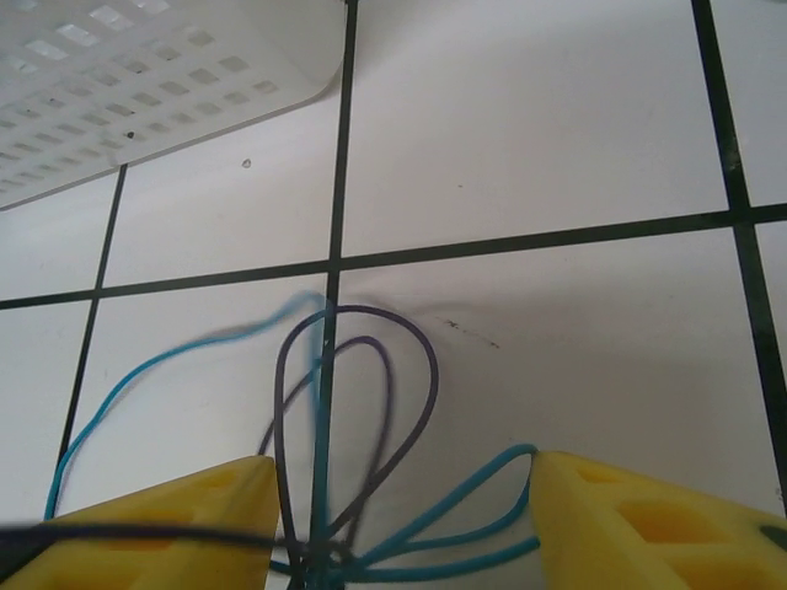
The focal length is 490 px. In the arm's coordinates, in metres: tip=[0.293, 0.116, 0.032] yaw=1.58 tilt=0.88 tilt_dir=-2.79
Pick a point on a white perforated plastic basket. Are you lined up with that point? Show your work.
White perforated plastic basket: at (111, 82)
Where the gripper would land, going straight down: (441, 478)
Offset right in the picture: about -0.075 m
Offset up in the picture: about 0.104 m
Picture right, in the arm's axes = (cos(yaw), sin(yaw)) = (cos(1.58), sin(1.58)) = (-0.009, 1.000)
Picture up, in the arm's axes = (-sin(yaw), cos(yaw)) = (-1.000, -0.009)
Move = offset right * picture right + offset up * picture up = -0.075 * (-0.009, 1.000) + 0.104 * (-1.000, -0.009) = (-0.103, -0.076) m
Goal = tip + move = (0.293, 0.116) + (-0.103, -0.076) = (0.190, 0.040) m
Length of the move = sqrt((-0.103)^2 + (-0.076)^2) = 0.128 m
Lined up (within 0.02 m)? 0.128 >= 0.02, so no
